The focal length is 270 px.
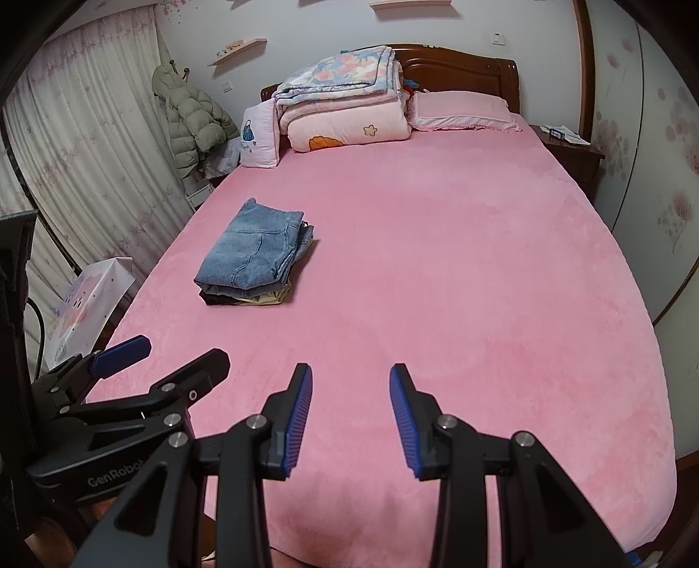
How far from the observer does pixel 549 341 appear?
1.247ft

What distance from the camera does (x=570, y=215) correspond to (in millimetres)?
566

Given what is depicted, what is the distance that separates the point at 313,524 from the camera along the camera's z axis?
0.286 meters

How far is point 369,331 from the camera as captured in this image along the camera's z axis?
1.600 feet

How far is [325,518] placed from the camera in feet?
0.952

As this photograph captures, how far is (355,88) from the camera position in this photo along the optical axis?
35.86 inches

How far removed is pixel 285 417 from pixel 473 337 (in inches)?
16.43

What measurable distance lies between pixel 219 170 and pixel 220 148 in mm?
170

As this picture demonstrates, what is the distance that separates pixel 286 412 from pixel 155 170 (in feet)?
7.000

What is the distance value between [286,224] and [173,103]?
1589 mm

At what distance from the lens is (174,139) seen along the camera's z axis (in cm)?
123.6

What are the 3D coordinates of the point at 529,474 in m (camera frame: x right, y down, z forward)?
(0.055, 0.054, 0.056)

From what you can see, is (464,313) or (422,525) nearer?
(422,525)

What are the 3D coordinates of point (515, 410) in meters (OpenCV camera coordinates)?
(0.252, 0.169, 0.329)

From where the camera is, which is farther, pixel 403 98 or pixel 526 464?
pixel 403 98

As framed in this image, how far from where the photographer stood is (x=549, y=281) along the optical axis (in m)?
0.460

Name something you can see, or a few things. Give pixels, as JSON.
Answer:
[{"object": "white bag", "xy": [88, 302]}]
